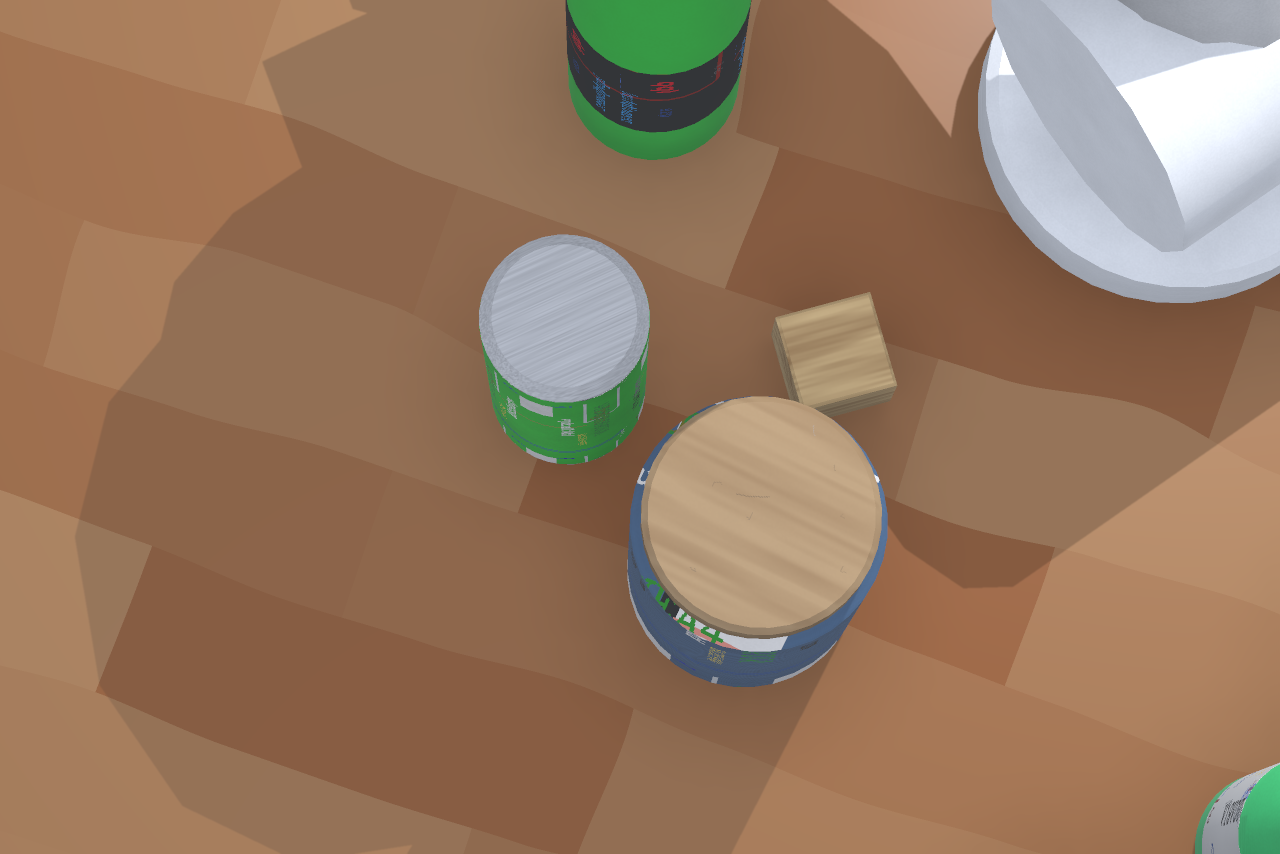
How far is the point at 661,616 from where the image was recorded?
1.14 metres

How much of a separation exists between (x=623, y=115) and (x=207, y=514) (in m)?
0.20

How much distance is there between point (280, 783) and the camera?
4.025 ft

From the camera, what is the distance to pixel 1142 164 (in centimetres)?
111.7

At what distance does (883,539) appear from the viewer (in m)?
1.11

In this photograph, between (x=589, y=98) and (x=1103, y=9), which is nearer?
(x=1103, y=9)

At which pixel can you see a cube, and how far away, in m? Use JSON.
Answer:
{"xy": [835, 356], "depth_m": 1.219}

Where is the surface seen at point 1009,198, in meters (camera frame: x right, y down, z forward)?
(0.127, -0.079, 1.245)

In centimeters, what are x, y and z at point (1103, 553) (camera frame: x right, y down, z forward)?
(15.9, 4.3, 124.3)

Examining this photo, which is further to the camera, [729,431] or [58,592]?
[58,592]

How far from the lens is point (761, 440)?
3.612ft

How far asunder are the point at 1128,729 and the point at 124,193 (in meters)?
0.39

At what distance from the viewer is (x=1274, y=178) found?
3.715 feet

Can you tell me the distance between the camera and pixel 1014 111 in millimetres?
1232

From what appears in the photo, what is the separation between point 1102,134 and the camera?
1.14 m

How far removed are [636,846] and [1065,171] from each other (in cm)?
27.1

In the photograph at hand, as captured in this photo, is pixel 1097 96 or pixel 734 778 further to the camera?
pixel 734 778

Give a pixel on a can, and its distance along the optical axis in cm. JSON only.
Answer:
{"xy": [565, 347], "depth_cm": 111.6}

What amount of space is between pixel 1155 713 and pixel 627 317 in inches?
9.88
